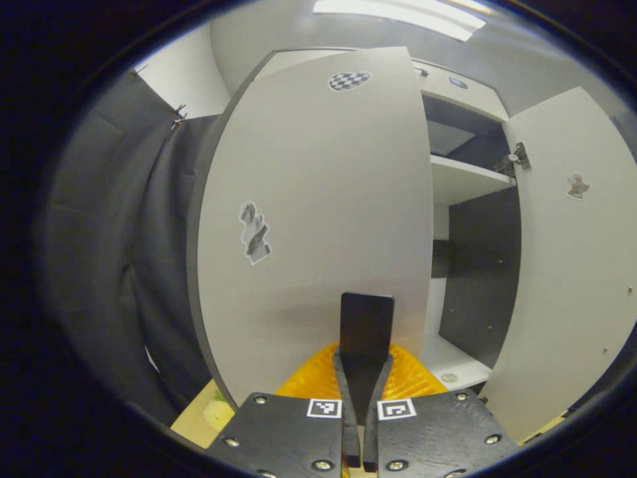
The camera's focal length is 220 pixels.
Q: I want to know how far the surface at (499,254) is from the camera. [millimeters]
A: Around 283 mm.
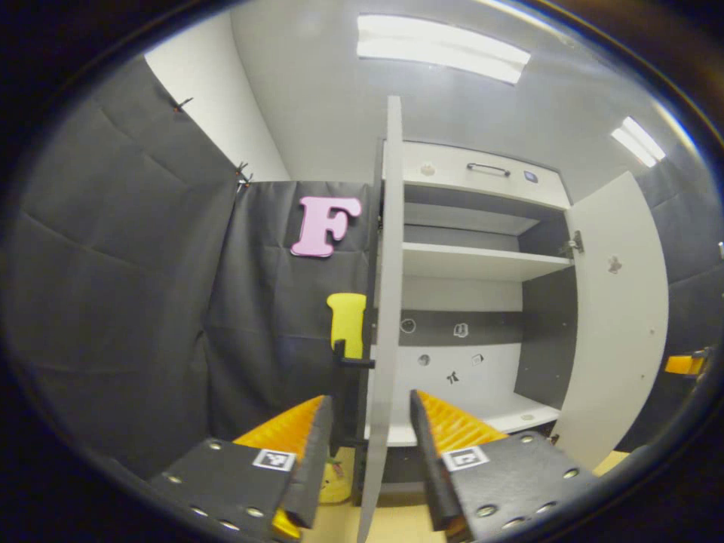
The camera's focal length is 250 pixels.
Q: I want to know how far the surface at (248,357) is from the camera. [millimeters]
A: Around 676 mm.
